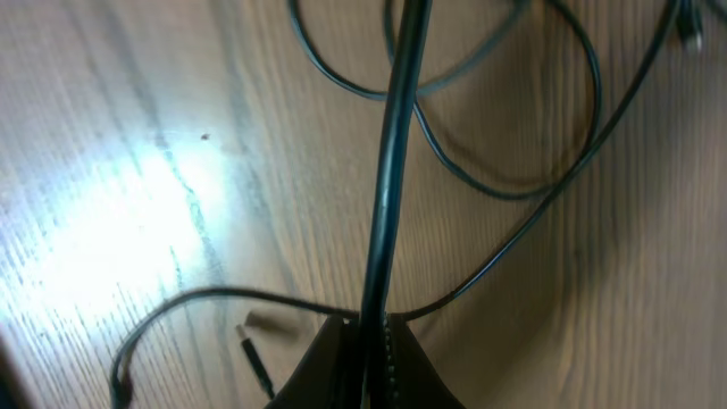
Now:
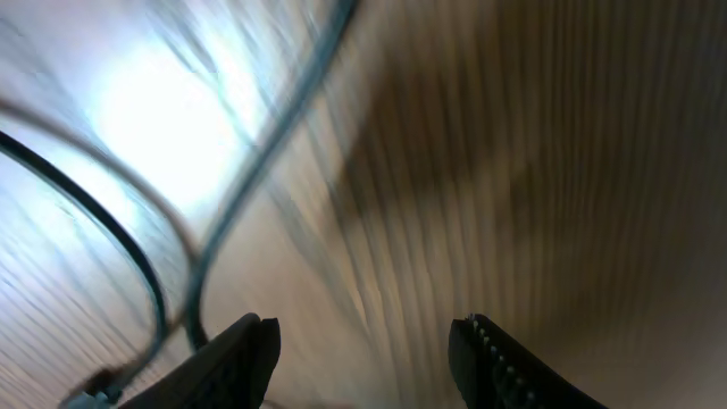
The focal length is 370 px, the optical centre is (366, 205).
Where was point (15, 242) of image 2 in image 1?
[146, 285]
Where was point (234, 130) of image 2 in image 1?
[271, 235]
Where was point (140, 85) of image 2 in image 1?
[235, 215]
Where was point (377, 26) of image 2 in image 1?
[335, 200]
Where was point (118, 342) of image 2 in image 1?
[175, 353]
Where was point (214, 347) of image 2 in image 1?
on the gripper
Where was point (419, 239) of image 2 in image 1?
[351, 293]
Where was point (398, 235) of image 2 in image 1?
[340, 290]
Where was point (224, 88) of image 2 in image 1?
[270, 218]
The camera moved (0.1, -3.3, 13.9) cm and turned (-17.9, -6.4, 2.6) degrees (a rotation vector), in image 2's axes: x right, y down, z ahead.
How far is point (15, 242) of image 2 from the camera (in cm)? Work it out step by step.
Same point in image 1: (146, 285)
Lens distortion: small
With the camera's turn undone = (146, 285) rotated by (17.9, 6.4, -2.6) degrees = (204, 175)
Shift in x = 204 - 15 = 189 px
Pixels from centre = 204 - 366 = -162 px
Depth = (focal length × move right - pixels from centre × move ahead) / shift = (370 × 0.1 - (-162) × 13.9) / 189 = (37 - (-2251.8)) / 189 = 2288.8 / 189 = 12.1 cm
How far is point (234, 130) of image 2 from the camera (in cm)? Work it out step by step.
Same point in image 1: (271, 235)
Lens distortion: small
With the camera's turn undone = (271, 235) rotated by (17.9, 6.4, -2.6) degrees = (312, 122)
Shift in x = 312 - 234 = 78 px
Pixels from centre = 312 - 366 = -54 px
Depth = (focal length × move right - pixels from centre × move ahead) / shift = (370 × 0.1 - (-54) × 13.9) / 78 = (37 - (-750.6)) / 78 = 787.6 / 78 = 10.1 cm
